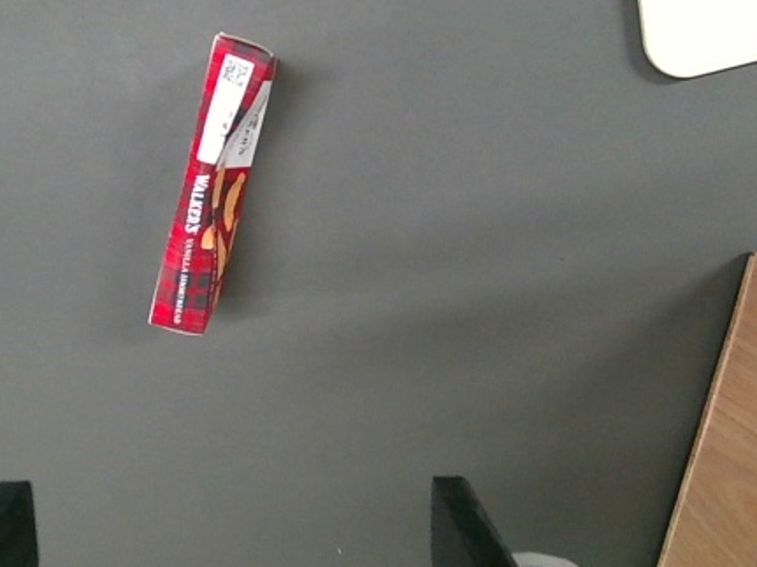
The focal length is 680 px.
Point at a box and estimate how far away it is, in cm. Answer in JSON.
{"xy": [211, 185], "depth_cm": 48.3}
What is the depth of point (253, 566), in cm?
66.7
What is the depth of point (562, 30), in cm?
53.5
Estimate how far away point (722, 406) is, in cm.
58.7
